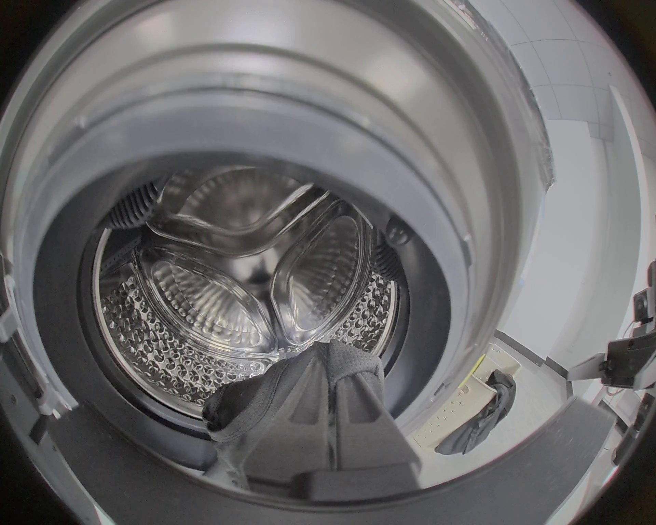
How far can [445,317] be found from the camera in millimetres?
101

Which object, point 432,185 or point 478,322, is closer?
point 432,185

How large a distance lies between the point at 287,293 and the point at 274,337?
0.402ft

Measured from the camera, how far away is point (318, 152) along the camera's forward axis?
0.140 ft

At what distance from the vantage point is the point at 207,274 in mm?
307

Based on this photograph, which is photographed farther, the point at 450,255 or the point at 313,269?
the point at 313,269

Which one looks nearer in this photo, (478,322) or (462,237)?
(462,237)

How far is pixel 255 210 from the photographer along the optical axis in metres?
0.301

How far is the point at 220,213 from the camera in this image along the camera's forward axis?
0.910ft

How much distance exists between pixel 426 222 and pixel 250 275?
1.110 ft

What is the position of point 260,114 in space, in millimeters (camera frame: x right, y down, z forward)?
(-17, -37, 35)

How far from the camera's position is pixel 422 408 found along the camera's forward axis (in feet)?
0.510

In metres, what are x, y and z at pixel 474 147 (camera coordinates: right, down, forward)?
(0.075, -0.059, 0.063)

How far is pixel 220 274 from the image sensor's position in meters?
0.317

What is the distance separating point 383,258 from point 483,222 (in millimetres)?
77

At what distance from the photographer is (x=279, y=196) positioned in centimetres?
31.5

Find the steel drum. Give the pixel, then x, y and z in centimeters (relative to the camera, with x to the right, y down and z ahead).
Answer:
(232, 273), at (-18.8, 2.3, 32.6)
